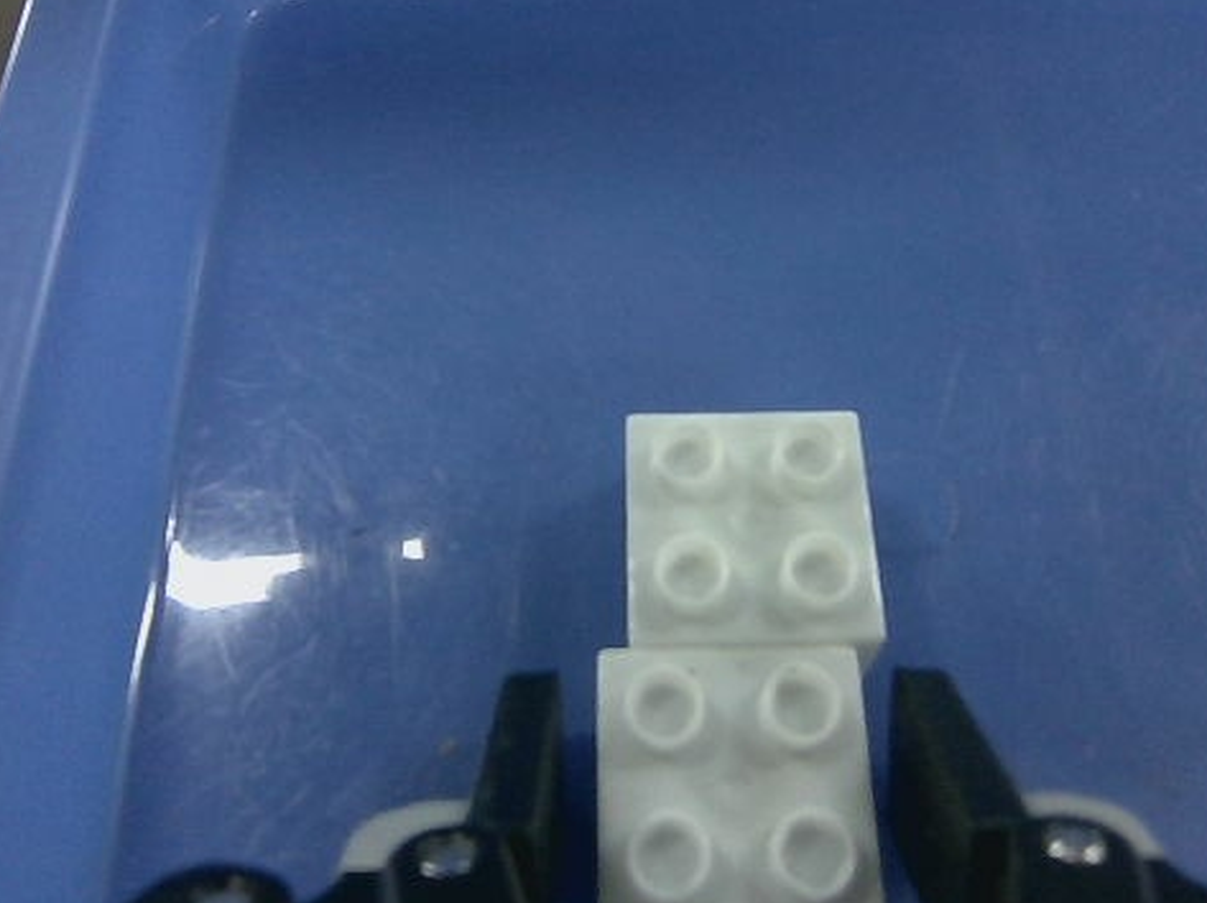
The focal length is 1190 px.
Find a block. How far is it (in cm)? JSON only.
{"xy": [738, 820], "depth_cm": 13.5}
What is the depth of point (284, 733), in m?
0.160
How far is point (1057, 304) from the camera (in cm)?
19.6
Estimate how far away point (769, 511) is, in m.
0.156
